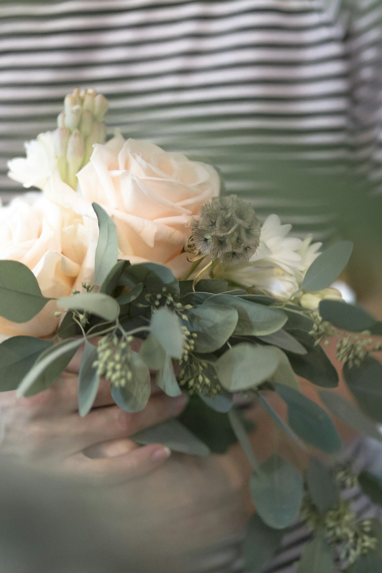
The camera's distance to the cream rose bloom @ <142, 198> is greater than its distance to the point at <296, 189> by 110 millimeters.
The point at <290, 392> and the point at <6, 418> differ in depth, and the closer of them is the point at <290, 392>.
Straight-line distance, the cream rose bloom @ <142, 198> to the green leaf @ <105, 246>: 32 millimeters.
The point at <6, 418> lies at a distance from the point at <290, 392> of about 163 millimeters.
